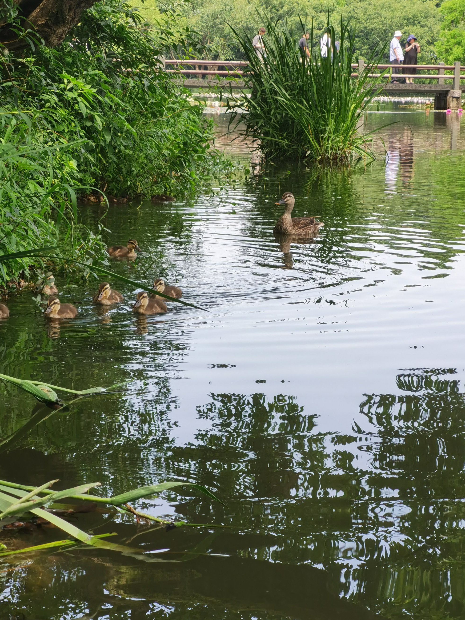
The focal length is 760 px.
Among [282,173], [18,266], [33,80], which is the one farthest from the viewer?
[282,173]

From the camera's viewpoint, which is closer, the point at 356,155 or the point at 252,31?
the point at 356,155

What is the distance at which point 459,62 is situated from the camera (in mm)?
37082

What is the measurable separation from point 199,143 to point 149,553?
10524 millimetres

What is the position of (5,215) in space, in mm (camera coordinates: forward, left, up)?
(5671, 1694, 702)

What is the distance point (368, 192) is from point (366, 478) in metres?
9.67

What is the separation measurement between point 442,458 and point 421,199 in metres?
8.70

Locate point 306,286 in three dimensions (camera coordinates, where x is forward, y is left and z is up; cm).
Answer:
(680, -66, 21)

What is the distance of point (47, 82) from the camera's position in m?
8.84

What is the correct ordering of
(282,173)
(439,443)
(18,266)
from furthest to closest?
(282,173) > (18,266) > (439,443)

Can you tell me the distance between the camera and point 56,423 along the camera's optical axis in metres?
3.83

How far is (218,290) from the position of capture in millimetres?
6720

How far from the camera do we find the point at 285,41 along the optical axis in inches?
629

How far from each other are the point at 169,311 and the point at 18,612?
388 centimetres

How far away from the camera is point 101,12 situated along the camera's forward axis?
10873 millimetres

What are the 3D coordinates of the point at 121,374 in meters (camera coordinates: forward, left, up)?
(4.56, 0.67, -0.39)

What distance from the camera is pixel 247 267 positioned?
758 centimetres

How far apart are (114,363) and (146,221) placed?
5560 millimetres

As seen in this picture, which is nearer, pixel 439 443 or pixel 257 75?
pixel 439 443

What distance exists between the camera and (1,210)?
5.57 m

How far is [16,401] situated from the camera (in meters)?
4.15

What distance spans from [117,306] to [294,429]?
9.58 feet

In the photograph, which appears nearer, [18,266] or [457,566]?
[457,566]
